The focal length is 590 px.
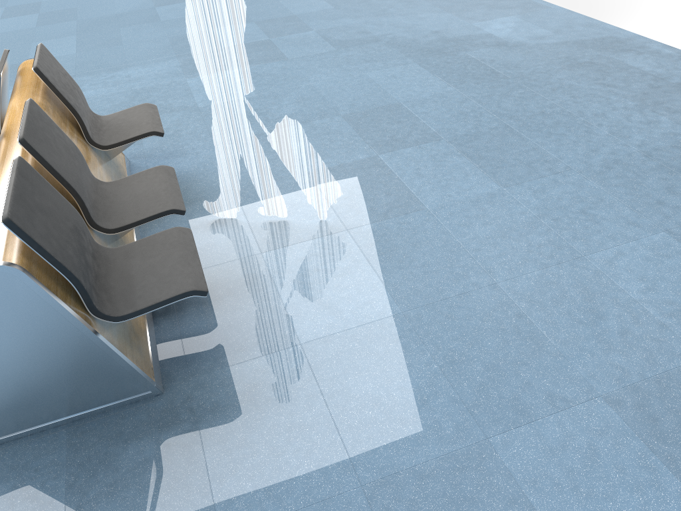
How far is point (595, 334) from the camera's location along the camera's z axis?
2511mm

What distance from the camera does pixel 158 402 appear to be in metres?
2.39

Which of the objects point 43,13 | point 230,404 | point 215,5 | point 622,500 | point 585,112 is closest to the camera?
point 622,500

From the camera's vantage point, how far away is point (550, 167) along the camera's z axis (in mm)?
3652

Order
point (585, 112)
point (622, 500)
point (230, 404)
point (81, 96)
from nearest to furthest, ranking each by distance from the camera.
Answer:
point (622, 500)
point (230, 404)
point (81, 96)
point (585, 112)

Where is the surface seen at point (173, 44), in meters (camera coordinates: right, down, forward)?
(-1.79, -2.25, 6.31)

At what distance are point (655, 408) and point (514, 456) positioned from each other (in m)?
0.58

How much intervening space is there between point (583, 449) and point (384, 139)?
2599 mm

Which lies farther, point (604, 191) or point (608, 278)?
point (604, 191)

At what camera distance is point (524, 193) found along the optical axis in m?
3.44

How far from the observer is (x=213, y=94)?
301cm

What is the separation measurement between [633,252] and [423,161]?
4.66 feet

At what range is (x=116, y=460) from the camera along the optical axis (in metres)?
2.19

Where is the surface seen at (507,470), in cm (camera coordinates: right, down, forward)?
(58, 74, 204)

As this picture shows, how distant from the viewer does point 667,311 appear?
2588 mm

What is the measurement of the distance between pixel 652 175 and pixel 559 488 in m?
2.25

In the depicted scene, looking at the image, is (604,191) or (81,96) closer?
(604,191)

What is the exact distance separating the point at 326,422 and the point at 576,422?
3.03 feet

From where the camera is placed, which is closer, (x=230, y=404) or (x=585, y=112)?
(x=230, y=404)

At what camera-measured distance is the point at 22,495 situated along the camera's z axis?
6.91 feet

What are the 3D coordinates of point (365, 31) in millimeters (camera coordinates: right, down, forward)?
(260, -2338, 6160)

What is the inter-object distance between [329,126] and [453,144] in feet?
3.11

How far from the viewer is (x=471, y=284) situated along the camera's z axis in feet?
9.28
